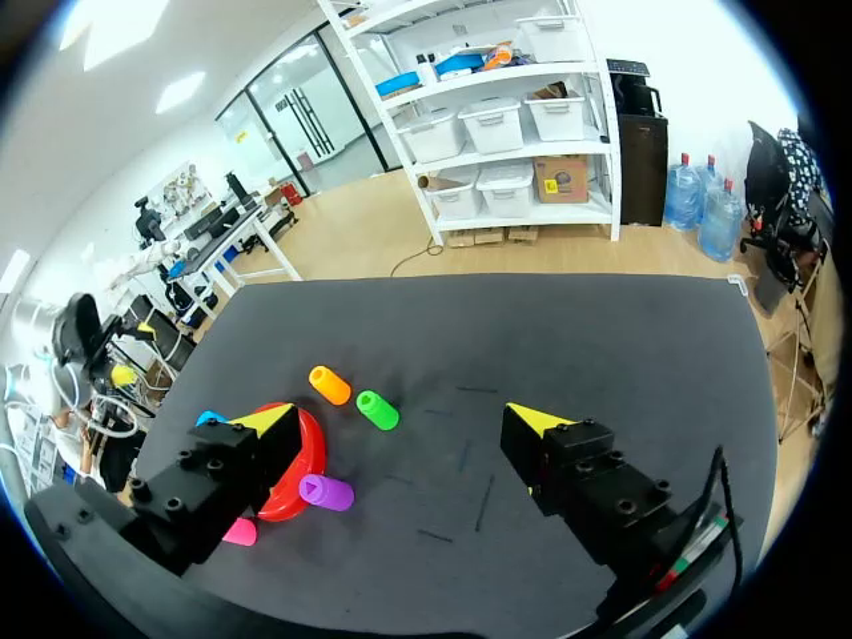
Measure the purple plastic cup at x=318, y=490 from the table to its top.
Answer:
I'd say 2.0 inches.
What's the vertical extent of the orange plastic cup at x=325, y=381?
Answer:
I'd say 2.0 inches.
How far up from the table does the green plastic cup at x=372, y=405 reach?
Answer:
It's 2.0 inches tall.
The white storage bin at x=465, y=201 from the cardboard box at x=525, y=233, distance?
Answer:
That's roughly 14.8 inches.
